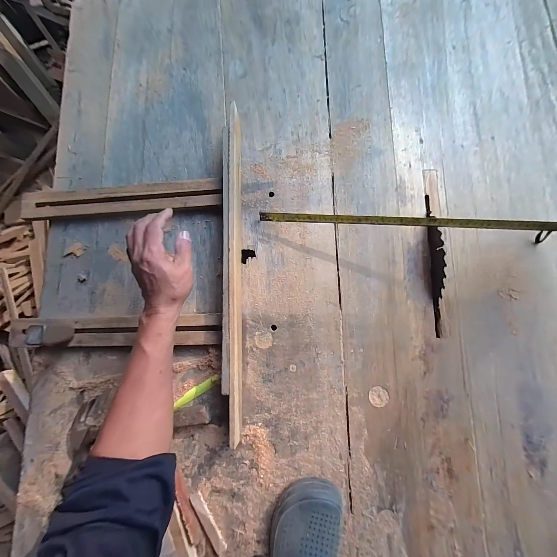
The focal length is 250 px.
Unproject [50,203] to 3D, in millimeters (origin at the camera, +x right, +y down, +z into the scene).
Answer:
(-484, -160, 531)

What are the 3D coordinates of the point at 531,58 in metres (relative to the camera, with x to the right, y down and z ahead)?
(0.519, -0.452, 0.513)

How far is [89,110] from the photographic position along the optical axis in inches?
22.16

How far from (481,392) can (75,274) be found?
81.8 centimetres

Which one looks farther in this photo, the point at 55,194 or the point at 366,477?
the point at 55,194

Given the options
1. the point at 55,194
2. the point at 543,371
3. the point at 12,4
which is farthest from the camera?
the point at 12,4

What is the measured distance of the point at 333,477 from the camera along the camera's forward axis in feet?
1.43

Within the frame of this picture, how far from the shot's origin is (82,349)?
0.50m

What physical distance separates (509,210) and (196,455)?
746 mm

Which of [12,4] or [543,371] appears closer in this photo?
[543,371]

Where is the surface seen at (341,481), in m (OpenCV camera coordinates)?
(0.109, 0.354, 0.436)

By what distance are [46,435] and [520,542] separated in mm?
879

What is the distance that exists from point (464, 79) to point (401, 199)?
29.6 cm

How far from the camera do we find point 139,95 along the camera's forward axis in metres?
0.56

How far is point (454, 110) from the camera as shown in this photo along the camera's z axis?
1.654 ft

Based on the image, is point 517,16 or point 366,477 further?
point 517,16

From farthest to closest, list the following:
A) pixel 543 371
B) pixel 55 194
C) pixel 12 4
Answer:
pixel 12 4 > pixel 55 194 > pixel 543 371

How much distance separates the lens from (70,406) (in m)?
0.51

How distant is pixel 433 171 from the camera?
491mm

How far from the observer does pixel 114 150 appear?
558 mm

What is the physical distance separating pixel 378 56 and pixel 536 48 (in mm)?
317

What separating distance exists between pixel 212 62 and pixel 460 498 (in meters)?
0.97

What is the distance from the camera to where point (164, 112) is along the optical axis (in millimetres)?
549
